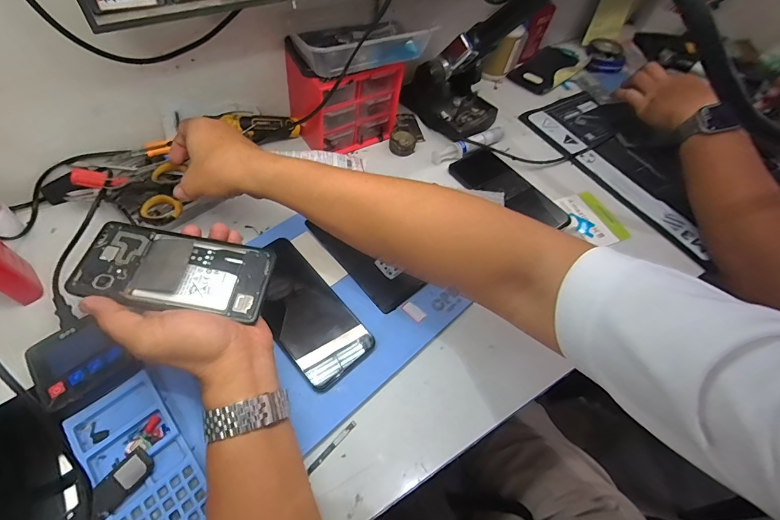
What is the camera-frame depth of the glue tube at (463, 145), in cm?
57.2
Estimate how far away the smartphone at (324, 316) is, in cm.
40.1
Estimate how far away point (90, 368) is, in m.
0.328
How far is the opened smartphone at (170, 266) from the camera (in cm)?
33.3
